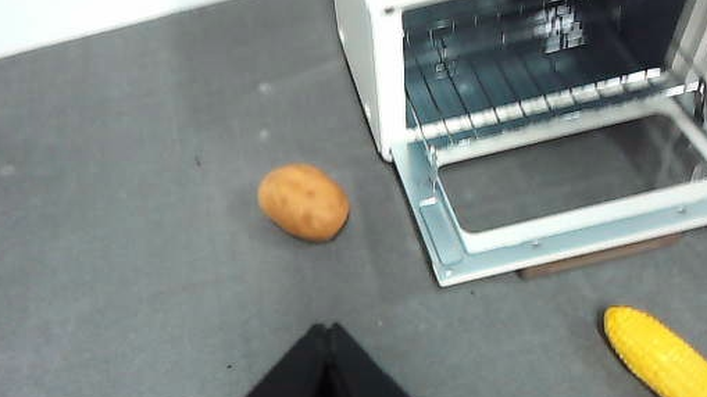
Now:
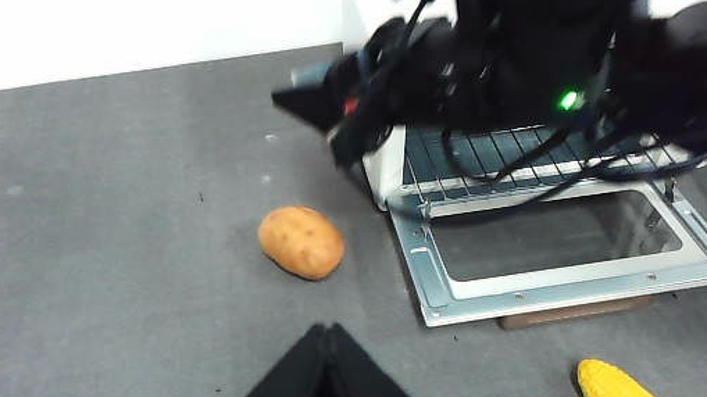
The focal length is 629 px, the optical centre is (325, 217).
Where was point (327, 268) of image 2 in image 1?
[332, 229]
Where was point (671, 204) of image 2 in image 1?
[701, 126]
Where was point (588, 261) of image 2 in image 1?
[611, 198]
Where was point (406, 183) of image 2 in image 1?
[410, 129]
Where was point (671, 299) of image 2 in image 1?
[704, 231]
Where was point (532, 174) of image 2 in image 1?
[546, 106]
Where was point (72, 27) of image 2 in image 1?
out of view
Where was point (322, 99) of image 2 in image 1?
moved
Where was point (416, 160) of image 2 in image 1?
[418, 101]
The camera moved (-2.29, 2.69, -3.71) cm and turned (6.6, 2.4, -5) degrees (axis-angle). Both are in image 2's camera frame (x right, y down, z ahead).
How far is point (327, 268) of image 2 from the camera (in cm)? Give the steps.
In image 1: (332, 229)
Lens distortion: small
With the camera's turn undone = (332, 229) rotated by (-6.6, -2.4, 5) degrees = (301, 301)
Disparity in y = 301 - 268 = 33 px
Pixels from centre = 301 - 217 = 84 px
Depth = (focal length * move down - pixels from centre * move ahead) / disparity = (629 * 2.69 - 84 * (-3.71)) / 33 = (1692.01 - (-311.64)) / 33 = 2003.65 / 33 = 60.7 cm
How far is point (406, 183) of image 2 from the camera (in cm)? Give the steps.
In image 1: (410, 129)
Lens distortion: small
With the camera's turn undone = (410, 129) rotated by (-6.6, -2.4, 5) degrees = (387, 209)
Disparity in y = 209 - 183 = 26 px
Pixels from centre = 209 - 217 = -8 px
Depth = (focal length * move down - pixels from centre * move ahead) / disparity = (629 * 2.69 - (-8) * (-3.71)) / 26 = (1692.01 - 29.68) / 26 = 1662.33 / 26 = 63.9 cm
